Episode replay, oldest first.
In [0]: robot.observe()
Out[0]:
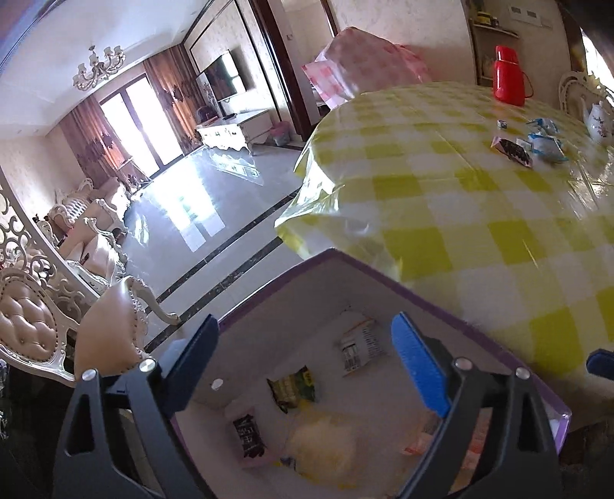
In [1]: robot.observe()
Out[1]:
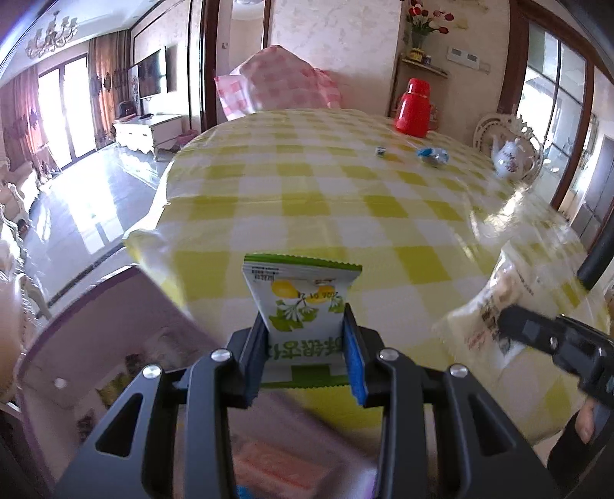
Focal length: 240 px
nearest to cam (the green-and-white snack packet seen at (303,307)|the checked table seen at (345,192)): The green-and-white snack packet
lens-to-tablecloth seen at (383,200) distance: 33.4 cm
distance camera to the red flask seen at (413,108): 70.0 cm
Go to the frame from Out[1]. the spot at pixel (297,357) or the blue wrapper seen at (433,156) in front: The spot at pixel (297,357)
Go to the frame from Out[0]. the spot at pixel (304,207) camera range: 35.8 cm
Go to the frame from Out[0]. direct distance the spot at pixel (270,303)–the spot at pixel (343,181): 18.9 cm
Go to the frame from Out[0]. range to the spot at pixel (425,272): 18.7 cm
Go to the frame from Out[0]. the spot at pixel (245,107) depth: 308.1 cm
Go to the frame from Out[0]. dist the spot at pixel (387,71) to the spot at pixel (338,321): 136.6 cm
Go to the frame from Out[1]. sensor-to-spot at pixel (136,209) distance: 162.4 cm
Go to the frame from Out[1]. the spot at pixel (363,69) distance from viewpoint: 114.6 cm
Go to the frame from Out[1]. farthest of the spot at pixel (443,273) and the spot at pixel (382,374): The spot at pixel (443,273)
